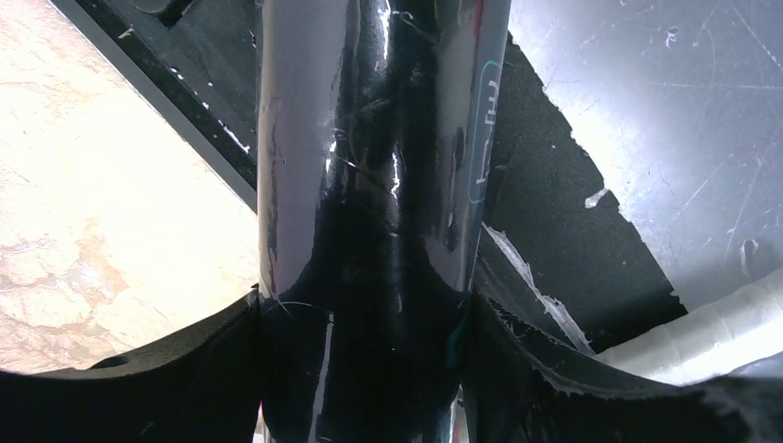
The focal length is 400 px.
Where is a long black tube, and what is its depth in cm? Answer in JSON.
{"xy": [381, 68], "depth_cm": 8.6}
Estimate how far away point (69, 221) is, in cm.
17.9
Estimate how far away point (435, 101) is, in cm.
9.1
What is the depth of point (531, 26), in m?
0.145
